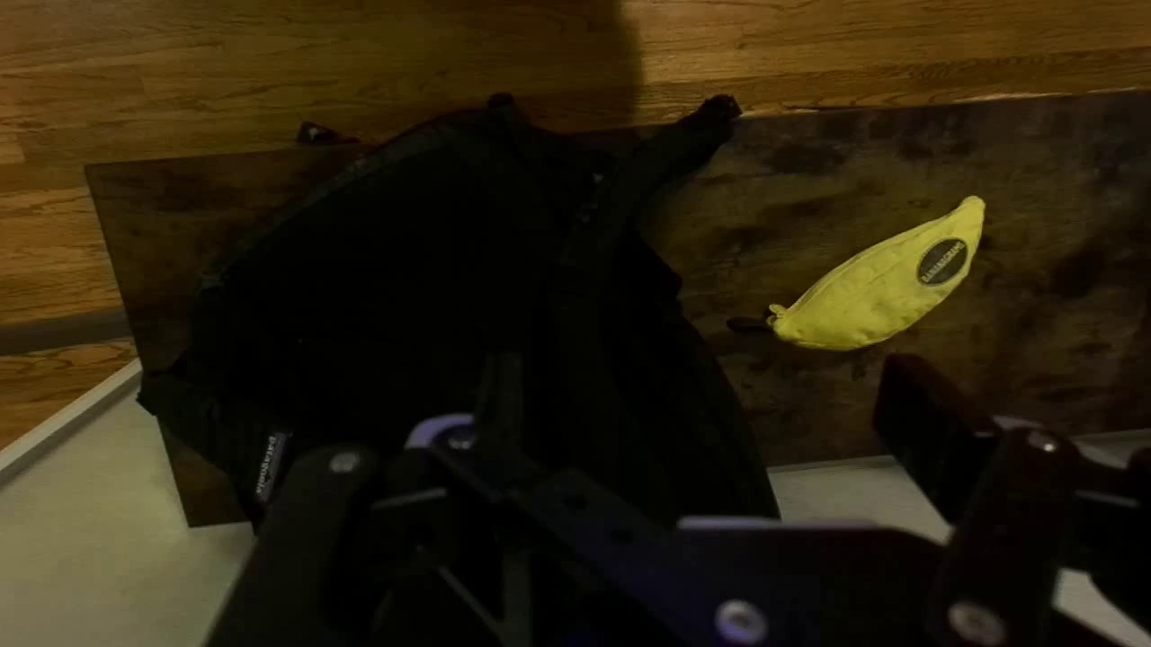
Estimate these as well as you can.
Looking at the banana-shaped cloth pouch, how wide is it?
About 77mm.
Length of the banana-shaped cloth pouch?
About 190mm.
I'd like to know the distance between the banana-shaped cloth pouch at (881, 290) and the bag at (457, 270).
About 368mm.
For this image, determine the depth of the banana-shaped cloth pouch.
About 582mm.
